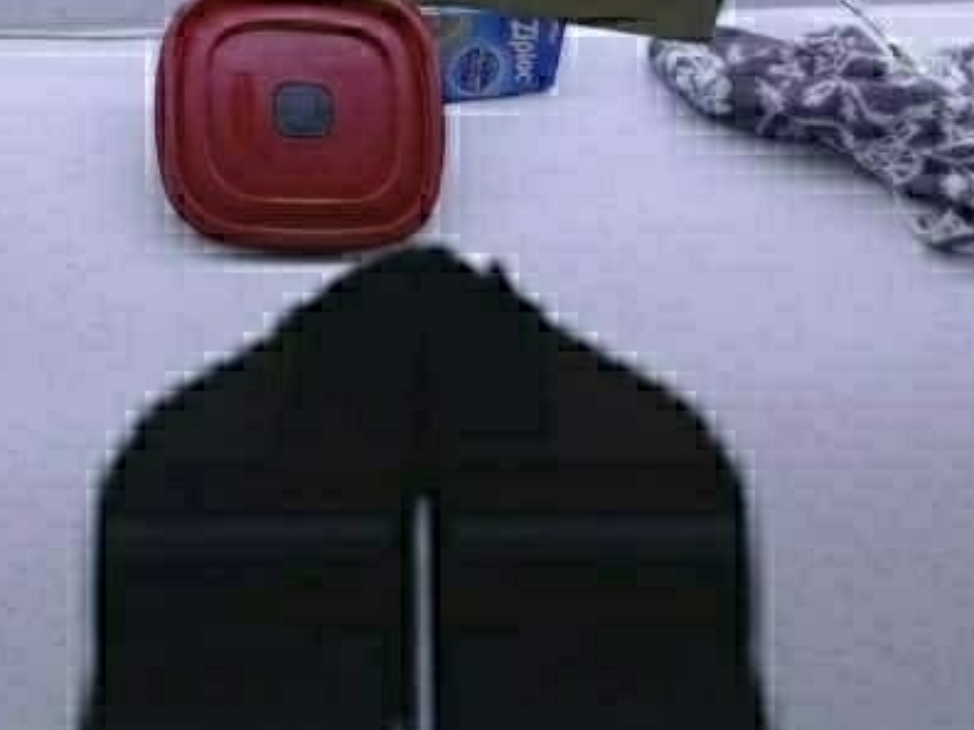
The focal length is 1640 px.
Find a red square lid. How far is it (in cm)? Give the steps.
Position in the image: (301, 121)
Edges: (156, 115), (441, 115)
Size in pixels = 441 - 156 = 285 px
Physical size ~ 13.8 cm
Depth = focal length * physical size / size in pixels = 1640 * 13.8 / 285 = 79.4 cm
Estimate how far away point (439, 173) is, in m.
0.795
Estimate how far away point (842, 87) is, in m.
0.864
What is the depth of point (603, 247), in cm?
80.3
